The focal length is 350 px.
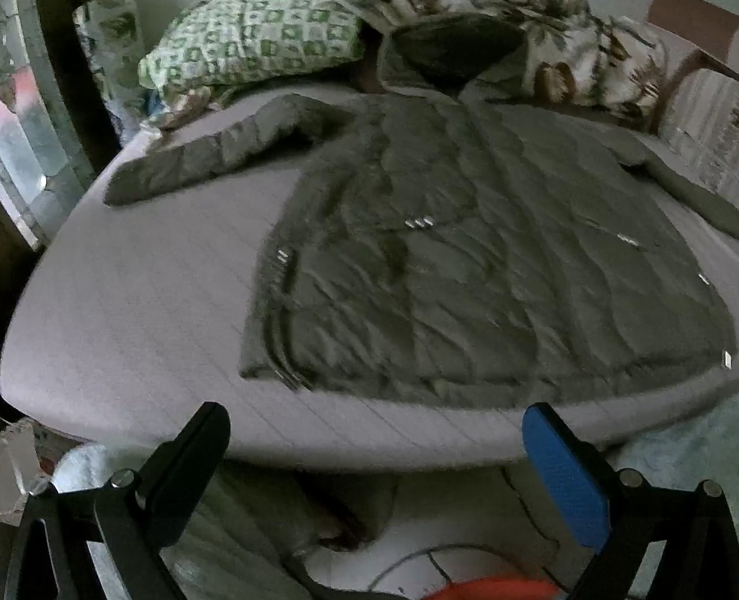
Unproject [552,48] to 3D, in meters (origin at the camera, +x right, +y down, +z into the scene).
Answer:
(0.414, -0.576, 0.545)

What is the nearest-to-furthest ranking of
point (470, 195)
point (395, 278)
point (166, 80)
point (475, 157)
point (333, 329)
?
point (333, 329)
point (395, 278)
point (470, 195)
point (475, 157)
point (166, 80)

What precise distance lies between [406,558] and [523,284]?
0.51m

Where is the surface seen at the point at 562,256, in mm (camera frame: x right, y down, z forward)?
(180, -41, 285)

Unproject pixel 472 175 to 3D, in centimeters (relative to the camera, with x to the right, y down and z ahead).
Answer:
(12.0, -14.5, 37.1)

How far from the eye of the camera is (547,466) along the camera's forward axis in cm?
8.5

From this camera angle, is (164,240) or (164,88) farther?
(164,88)

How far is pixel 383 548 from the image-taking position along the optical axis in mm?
485

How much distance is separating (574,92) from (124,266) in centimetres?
89.7

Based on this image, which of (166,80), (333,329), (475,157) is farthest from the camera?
(166,80)

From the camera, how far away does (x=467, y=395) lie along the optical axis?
23.1cm

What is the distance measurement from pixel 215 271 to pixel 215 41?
0.57 metres

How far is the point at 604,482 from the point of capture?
0.196 feet

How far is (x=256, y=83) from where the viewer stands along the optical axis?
2.135ft

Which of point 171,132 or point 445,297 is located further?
point 171,132

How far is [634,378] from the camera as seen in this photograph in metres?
0.22

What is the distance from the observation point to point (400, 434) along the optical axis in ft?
0.80

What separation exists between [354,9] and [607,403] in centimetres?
75.6

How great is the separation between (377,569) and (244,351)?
1.617 ft

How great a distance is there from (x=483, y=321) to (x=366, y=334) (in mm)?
85

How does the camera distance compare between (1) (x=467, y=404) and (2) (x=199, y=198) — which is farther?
(2) (x=199, y=198)

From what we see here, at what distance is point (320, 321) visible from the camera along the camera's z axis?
0.782 ft

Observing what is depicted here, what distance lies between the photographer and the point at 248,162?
444mm
